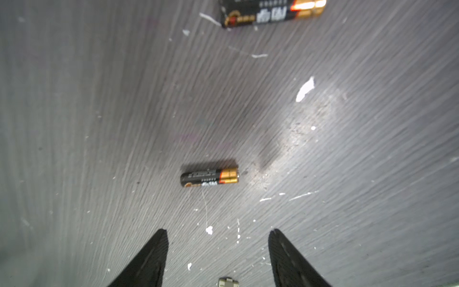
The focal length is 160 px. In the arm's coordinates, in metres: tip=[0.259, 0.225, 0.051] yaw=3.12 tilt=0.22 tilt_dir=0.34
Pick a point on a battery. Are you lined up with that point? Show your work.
Battery: pixel (210, 177)
Going straight down, the gripper lands at: (227, 186)
Offset right in the picture ≈ -0.012 m
Offset up in the picture ≈ 0.015 m
Picture right, in the arm's axes = (cos(yaw), sin(yaw)) = (cos(3.12), sin(3.12)) = (-1.000, 0.022)
Picture up, in the arm's axes = (-sin(yaw), cos(yaw)) = (-0.022, -1.000)
Move = offset right * picture right + offset up * picture up = -0.012 * (-1.000, 0.022) + 0.015 * (-0.022, -1.000) = (0.012, -0.015) m
Target = tip + move = (0.259, 0.225) + (0.012, -0.015) = (0.271, 0.210) m
Distance to move = sqrt(0.012^2 + (-0.015)^2) = 0.019 m
Lined up (within 0.02 m)? 0.019 < 0.02, so yes
